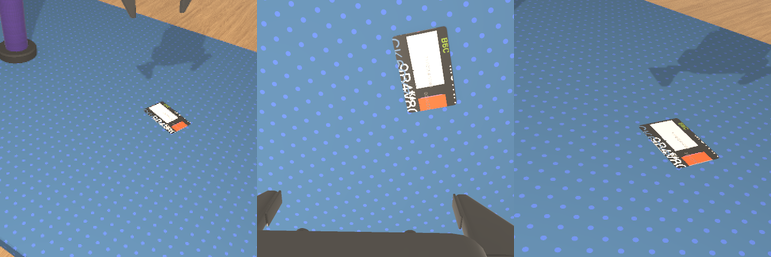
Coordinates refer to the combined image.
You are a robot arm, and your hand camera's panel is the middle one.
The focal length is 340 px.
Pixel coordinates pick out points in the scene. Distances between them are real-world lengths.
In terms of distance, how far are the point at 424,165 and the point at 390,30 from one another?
0.166 meters

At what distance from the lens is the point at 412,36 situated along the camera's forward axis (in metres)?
0.329

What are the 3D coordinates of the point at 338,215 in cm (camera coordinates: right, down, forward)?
(-6.3, 11.8, 45.6)

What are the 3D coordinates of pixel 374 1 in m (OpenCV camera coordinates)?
(-0.010, -0.119, 0.315)

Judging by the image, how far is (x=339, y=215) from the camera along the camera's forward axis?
456 millimetres

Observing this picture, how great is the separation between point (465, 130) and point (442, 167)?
0.058m

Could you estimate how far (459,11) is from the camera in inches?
12.42

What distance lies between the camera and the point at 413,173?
41.4 cm

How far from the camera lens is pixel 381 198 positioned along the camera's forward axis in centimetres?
43.7

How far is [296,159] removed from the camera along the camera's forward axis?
0.411 metres

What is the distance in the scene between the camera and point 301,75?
0.356 m

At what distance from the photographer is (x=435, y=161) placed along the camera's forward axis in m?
0.403

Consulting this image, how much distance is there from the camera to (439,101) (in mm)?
362

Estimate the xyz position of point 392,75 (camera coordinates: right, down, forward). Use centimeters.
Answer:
(0.7, -5.6, 35.1)
